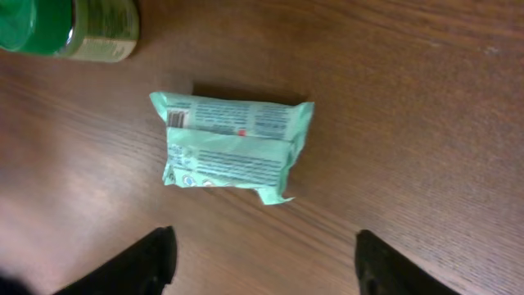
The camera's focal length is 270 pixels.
Is it wrong to say that the mint-green packet near [233, 147] sits left of the green-lidded jar near [70, 24] from the camera's point of view?
Answer: Yes
Answer true or false: the green-lidded jar near [70, 24] is to the right of the mint-green packet near [233, 147].
Answer: False
If the items were listed from top to bottom as they appear in the image, would the green-lidded jar near [70, 24] come after the small barcode near [177, 119]?
Answer: No
Should a rope on the small barcode near [177, 119] be pulled leftwards to centre it in the frame?
Answer: No
If a printer prints this photo starting from its bottom edge, which of the green-lidded jar near [70, 24] or the small barcode near [177, 119] gets printed first?
Answer: The small barcode
